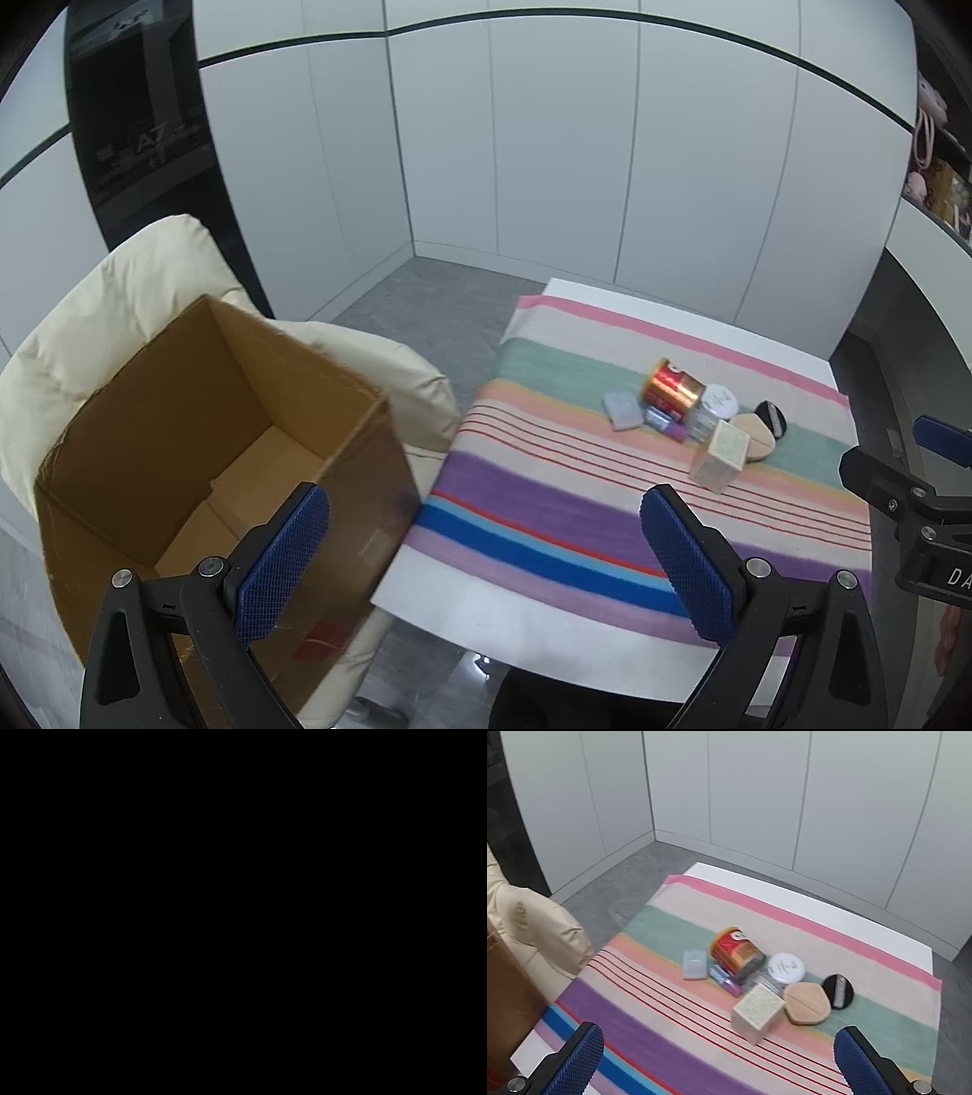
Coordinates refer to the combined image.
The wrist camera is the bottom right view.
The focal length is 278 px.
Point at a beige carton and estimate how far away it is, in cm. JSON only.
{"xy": [757, 1013], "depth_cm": 31.0}
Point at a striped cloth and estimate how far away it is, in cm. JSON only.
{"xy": [698, 1068], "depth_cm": 31.6}
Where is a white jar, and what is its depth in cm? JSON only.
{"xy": [786, 968], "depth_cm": 39.4}
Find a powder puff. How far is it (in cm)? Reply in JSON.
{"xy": [807, 1008], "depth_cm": 34.8}
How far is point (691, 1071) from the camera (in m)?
0.312
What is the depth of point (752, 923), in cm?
47.8
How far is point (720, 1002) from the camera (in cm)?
37.8
